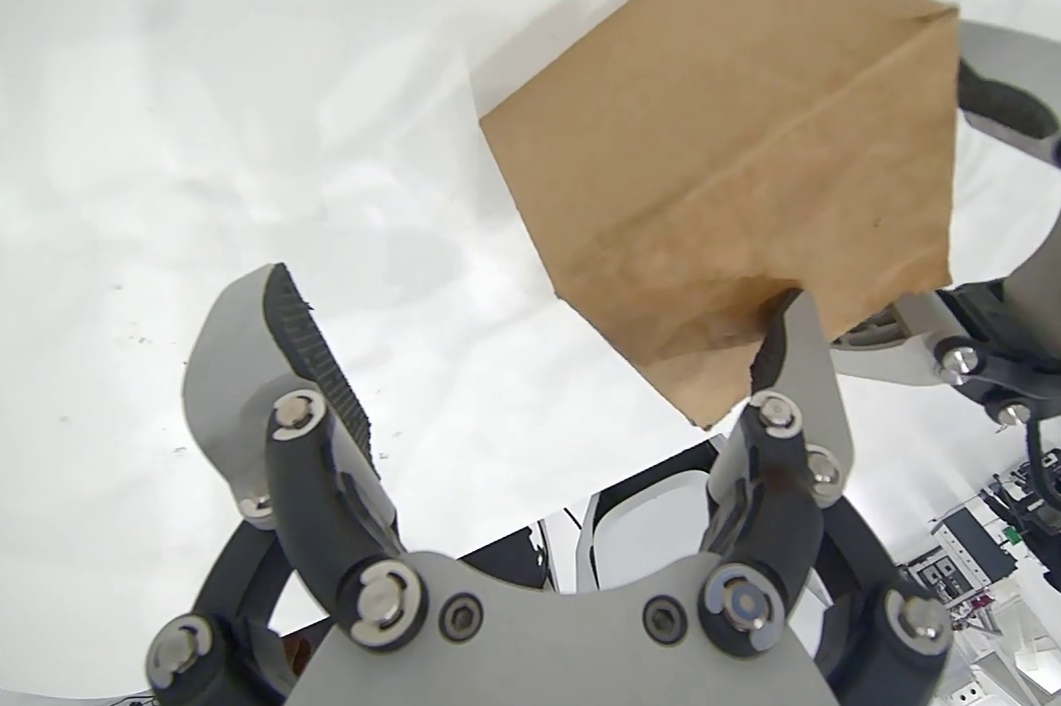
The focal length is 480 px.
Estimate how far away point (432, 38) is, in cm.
12.5
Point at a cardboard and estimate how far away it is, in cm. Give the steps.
Pixel: (754, 131)
Opposite edges: (550, 277), (956, 34)
Size in pixels = √((956 - 550)² + (277 - 34)²) = 473 px
Actual size ≈ 8.6 cm
Distance from the camera = focal length · actual size / size in pixels = 480 · 8.6 / 473 = 8.7 cm
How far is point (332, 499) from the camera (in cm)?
6.6
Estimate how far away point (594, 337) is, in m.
0.225
